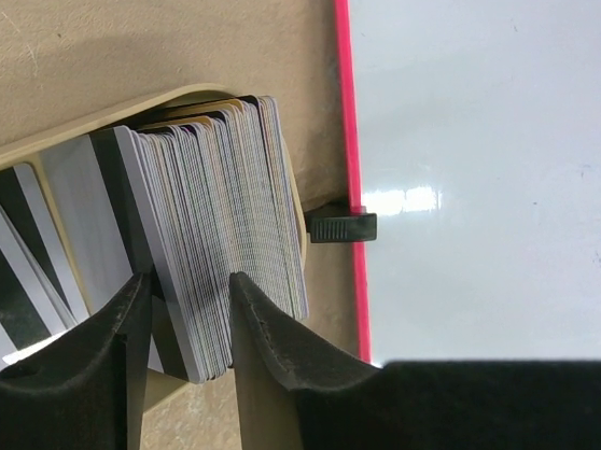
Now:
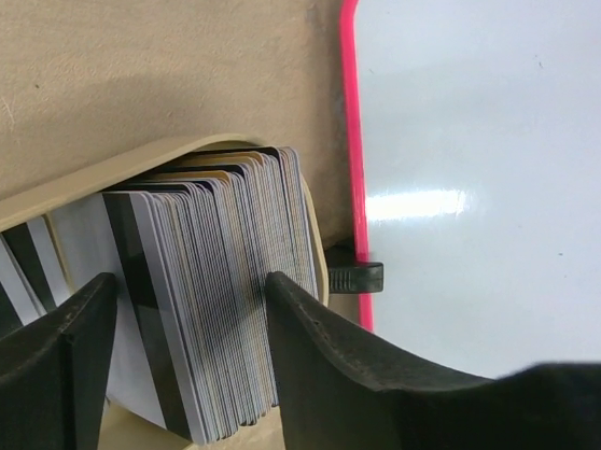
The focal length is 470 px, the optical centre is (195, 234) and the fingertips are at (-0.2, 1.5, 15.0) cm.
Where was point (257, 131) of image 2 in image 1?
[259, 91]
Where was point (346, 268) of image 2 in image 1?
[342, 219]
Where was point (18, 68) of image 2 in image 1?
[42, 17]
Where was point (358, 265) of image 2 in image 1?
[352, 215]
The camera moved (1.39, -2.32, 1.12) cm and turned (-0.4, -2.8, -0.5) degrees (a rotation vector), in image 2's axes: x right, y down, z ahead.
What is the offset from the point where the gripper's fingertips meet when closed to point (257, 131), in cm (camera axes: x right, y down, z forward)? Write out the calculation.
Same point in image 1: (259, 91)
Lens distortion: small
Corrected for the turn = (259, 91) rotated by (0.4, 2.8, 0.5) degrees = (284, 87)
Shift in y = 87 - 131 = -44 px
Pixels from centre = 87 - 234 = -147 px
Depth = (focal length * move down - pixels from centre * move ahead) / shift = (470 * (-2.32) - (-147) * 1.12) / (-44) = (-1090.4 - (-164.64)) / (-44) = -925.76 / (-44) = 21.0 cm
Right of the camera = (x - centre x) * depth / focal length = (257 - 195) * 21.0 / 470 = 2.8 cm
Down from the camera = (y - centre y) * depth / focal length = (131 - 234) * 21.0 / 470 = -4.6 cm
From the fingertips = (right, down, depth) - fingertips = (2.8, -4.6, 21.0) - (-0.2, 1.5, 15.0) = (3.0, -6.1, 6.0) cm
Is that point where the fingertips would close? no
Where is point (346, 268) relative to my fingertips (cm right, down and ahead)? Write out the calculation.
Same point in image 1: (342, 219)
Lens distortion: small
Corrected for the turn = (342, 219) rotated by (0.4, 2.8, 0.5) degrees = (368, 217)
Shift in y = 217 - 268 = -51 px
Pixels from centre = 217 - 234 = -17 px
Depth = (focal length * move down - pixels from centre * move ahead) / shift = (470 * (-2.32) - (-17) * 1.12) / (-51) = (-1090.4 - (-19.04)) / (-51) = -1071.36 / (-51) = 21.0 cm
Right of the camera = (x - centre x) * depth / focal length = (346 - 195) * 21.0 / 470 = 6.7 cm
Down from the camera = (y - centre y) * depth / focal length = (268 - 234) * 21.0 / 470 = 1.5 cm
From the fingertips = (right, down, depth) - fingertips = (6.7, 1.5, 21.0) - (-0.2, 1.5, 15.0) = (6.9, 0.0, 6.0) cm
Is that point where the fingertips would close? no
